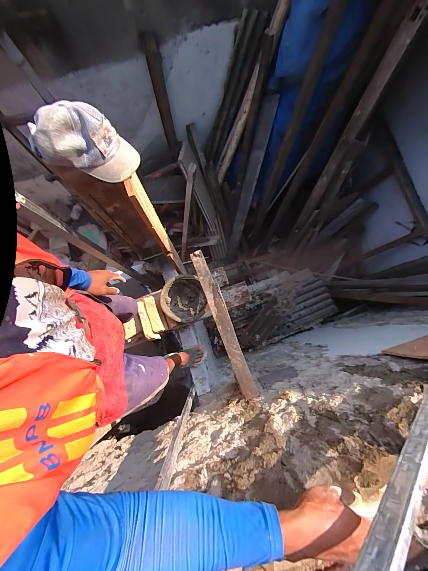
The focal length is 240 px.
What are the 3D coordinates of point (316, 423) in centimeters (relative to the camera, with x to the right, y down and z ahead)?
(28.0, 37.8, 65.5)

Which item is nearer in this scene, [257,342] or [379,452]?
[379,452]

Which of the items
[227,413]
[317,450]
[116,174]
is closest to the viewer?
[317,450]

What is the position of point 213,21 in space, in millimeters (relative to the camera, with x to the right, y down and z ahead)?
(-1, -1673, 1516)

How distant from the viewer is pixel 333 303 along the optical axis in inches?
104.59

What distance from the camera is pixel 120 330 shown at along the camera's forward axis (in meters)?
0.563

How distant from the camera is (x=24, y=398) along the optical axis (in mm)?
214

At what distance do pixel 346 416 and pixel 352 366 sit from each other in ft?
1.493

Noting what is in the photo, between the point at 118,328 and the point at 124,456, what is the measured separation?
60.5 centimetres

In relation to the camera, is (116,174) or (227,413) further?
(227,413)

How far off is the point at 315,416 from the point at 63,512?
0.649m

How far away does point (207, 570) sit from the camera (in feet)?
0.965

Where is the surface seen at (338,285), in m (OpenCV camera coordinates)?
(1.354, -0.002, 2.596)

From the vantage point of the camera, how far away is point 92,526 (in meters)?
0.247

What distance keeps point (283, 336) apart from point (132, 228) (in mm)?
2061

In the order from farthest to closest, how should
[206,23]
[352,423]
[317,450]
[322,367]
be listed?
[206,23]
[322,367]
[352,423]
[317,450]

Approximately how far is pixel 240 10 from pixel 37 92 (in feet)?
4.341

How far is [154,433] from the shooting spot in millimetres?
1026

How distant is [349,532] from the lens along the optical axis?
306mm

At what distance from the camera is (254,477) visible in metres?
0.510

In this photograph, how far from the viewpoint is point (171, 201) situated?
92.21 inches

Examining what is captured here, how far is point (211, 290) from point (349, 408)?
64.8 cm

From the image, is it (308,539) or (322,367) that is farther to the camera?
(322,367)
